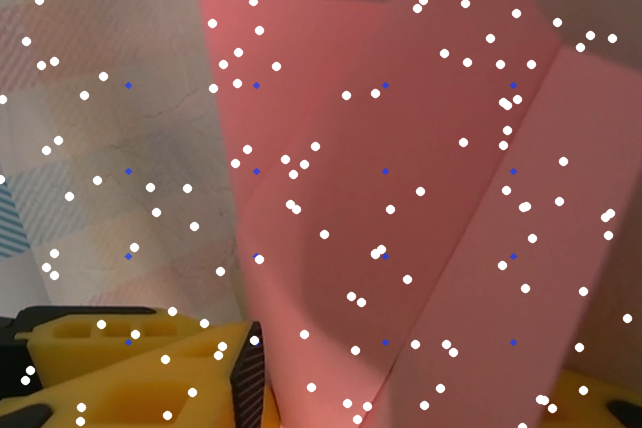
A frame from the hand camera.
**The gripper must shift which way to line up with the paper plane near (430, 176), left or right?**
right

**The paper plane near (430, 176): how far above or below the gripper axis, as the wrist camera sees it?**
1.5 inches up

